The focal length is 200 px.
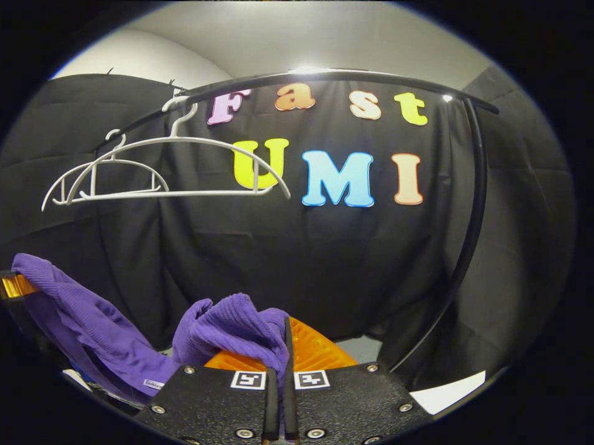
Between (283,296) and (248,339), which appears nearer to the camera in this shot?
(248,339)

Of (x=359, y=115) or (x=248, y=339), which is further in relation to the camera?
(x=359, y=115)

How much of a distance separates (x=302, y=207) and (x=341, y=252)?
0.346 meters

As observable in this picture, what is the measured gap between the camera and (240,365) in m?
0.078

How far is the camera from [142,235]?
2.957ft

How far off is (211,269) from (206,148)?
2.804 feet

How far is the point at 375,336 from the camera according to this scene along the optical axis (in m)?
1.174

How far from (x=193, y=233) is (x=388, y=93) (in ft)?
5.116

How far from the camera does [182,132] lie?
1055mm

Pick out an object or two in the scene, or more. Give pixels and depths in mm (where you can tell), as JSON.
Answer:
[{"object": "black rail", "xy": [328, 77]}, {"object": "garment", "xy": [236, 331], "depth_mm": 105}]

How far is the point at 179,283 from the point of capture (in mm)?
1076

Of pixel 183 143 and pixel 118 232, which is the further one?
pixel 183 143

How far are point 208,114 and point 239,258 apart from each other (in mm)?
1090

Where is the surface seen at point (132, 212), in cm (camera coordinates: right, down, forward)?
(-93.9, -7.6, 85.2)

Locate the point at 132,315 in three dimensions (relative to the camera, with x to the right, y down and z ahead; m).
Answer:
(-0.933, 0.610, 0.718)

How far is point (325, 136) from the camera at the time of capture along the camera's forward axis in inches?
38.51

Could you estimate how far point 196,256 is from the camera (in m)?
1.060

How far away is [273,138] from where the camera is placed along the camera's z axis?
103.6cm
